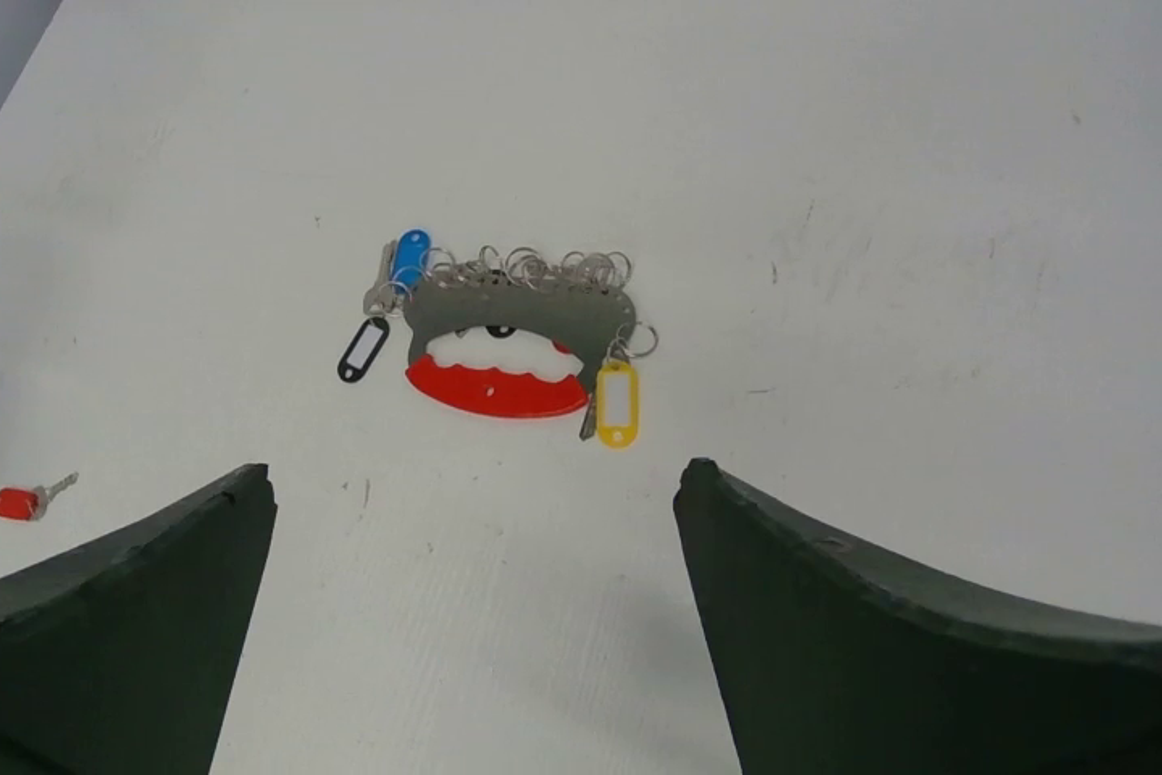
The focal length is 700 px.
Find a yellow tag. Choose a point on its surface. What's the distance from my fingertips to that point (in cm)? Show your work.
Where the fingertips would meet: pixel (473, 477), depth ≈ 14.9 cm
Yellow tag: pixel (618, 386), depth ≈ 39.2 cm
Forward = object depth - fingertip depth = 39.2 - 14.9 = 24.3 cm
Right of the fingertips ≈ 7.9 cm
Down from the fingertips ≈ -2.2 cm
Total distance = √(forward² + right² + down²) = √(24.3² + 7.9² + (-2.2)²) = 25.6 cm
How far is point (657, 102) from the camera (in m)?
0.448
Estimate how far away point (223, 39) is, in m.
0.644
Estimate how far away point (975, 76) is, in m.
0.380
